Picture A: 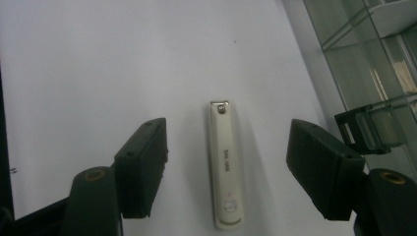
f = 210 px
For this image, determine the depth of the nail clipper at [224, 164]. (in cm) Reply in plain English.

Roughly 11.6 centimeters from the viewpoint.

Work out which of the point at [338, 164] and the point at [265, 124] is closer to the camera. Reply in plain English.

The point at [338, 164] is nearer.

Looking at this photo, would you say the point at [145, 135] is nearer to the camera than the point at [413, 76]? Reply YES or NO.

YES

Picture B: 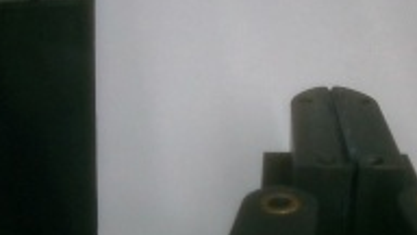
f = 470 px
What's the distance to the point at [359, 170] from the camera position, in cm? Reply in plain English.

I'd say 7.3 centimeters.

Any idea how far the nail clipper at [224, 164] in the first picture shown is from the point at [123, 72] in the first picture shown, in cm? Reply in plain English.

Around 8.3 centimeters, point to point.

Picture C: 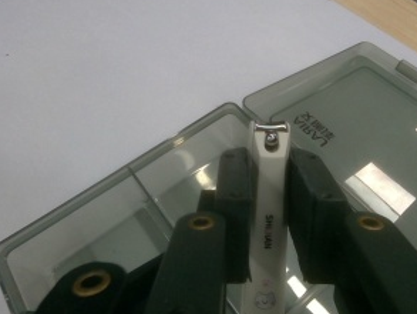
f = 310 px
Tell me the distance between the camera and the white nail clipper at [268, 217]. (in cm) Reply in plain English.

About 8.5 centimeters from the camera.

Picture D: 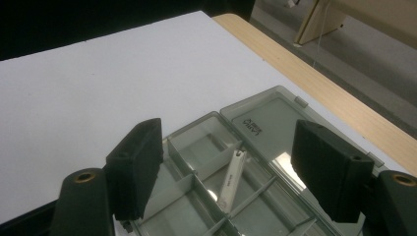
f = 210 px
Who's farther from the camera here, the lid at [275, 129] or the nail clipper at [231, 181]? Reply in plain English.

The lid is deeper.

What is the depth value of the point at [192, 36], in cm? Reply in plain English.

40.3 centimeters from the camera.

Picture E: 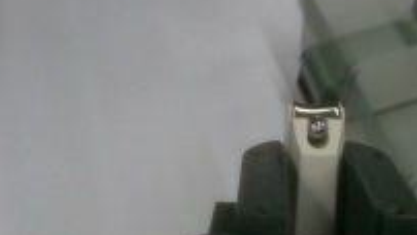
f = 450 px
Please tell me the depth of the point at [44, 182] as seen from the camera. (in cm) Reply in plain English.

That's 19.6 centimeters.

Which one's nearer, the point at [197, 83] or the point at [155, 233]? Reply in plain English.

It looks like the point at [155, 233] is nearer.

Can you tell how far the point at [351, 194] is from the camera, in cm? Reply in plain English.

Its depth is about 7.7 centimeters.

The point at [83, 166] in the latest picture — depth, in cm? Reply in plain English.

Maybe 19.8 centimeters.

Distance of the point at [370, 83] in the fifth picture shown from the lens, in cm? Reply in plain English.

About 17.6 centimeters from the camera.

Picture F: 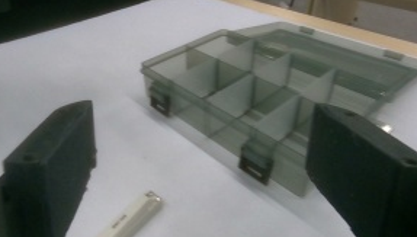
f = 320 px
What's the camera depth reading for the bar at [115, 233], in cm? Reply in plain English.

20.9 centimeters.

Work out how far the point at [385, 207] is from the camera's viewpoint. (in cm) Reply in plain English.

8.0 centimeters.

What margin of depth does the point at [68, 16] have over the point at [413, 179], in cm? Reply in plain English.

About 76.2 centimeters.

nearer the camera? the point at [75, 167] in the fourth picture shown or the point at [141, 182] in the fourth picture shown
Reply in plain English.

Should be the point at [141, 182] in the fourth picture shown.

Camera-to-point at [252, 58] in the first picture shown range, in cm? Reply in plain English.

Roughly 14.0 centimeters.

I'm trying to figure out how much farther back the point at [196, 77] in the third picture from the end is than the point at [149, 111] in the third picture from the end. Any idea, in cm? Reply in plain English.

Looks like 4.9 centimeters.

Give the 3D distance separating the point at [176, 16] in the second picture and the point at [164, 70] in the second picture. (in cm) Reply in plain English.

Straight line: 2.1 centimeters.

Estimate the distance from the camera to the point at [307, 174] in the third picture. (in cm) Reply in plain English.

About 7.3 centimeters from the camera.

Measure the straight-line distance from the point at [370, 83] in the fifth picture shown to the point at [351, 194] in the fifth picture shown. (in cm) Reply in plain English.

approx 11.0 centimeters

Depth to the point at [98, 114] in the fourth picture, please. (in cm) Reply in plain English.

Looks like 27.8 centimeters.

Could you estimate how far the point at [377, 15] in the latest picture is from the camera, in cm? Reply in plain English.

I'd estimate 217.2 centimeters.

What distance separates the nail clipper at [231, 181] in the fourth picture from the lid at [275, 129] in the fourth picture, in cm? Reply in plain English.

It's about 10.7 centimeters.

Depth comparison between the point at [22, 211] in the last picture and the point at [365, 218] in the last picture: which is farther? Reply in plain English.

The point at [365, 218] in the last picture is further.

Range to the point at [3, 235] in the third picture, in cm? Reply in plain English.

Around 18.3 centimeters.

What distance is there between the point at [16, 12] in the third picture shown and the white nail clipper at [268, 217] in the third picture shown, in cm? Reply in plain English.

About 31.2 centimeters apart.

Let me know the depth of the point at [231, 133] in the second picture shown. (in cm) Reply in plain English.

Roughly 13.8 centimeters from the viewpoint.

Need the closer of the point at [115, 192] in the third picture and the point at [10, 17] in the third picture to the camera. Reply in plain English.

The point at [115, 192] in the third picture is closer to the camera.

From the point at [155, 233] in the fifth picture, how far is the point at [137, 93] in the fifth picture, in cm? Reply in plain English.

Just about 6.8 centimeters.

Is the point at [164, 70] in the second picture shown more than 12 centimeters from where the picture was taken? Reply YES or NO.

YES

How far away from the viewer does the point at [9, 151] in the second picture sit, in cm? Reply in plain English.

Roughly 18.6 centimeters from the viewpoint.

